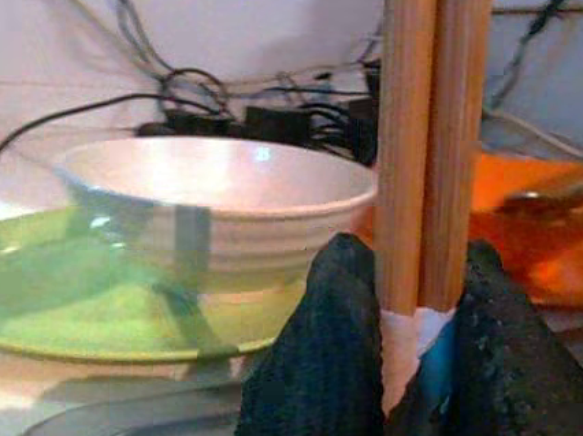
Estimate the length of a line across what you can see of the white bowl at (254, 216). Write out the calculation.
True size ≈ 11.9 cm
Endpoints: (81, 208), (352, 221)
Size in pixels = √((352 - 81)² + (221 - 208)²) = 271 px
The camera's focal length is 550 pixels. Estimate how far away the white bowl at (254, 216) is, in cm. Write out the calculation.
Depth = focal length · true size / size in pixels = 550 · 11.9 / 271 = 24.2 cm
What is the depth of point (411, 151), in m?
0.08
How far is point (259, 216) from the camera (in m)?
0.23
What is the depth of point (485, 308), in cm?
7.6
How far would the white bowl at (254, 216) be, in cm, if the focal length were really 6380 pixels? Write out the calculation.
Depth = focal length · true size / size in pixels = 6380 · 11.9 / 271 = 280.2 cm
